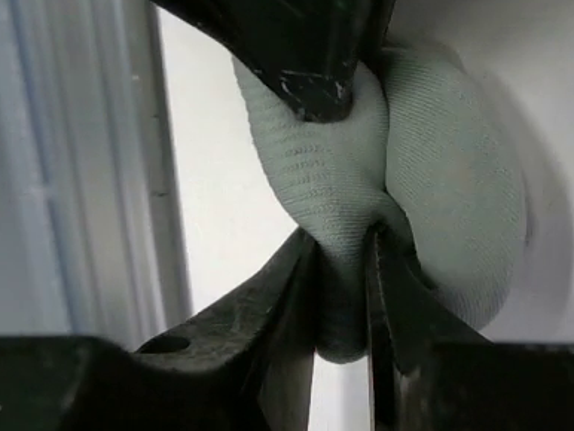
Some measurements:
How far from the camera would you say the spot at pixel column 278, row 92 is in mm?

122 millimetres

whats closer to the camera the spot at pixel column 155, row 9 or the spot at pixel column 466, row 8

the spot at pixel column 466, row 8

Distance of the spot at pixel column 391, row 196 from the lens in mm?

128 millimetres

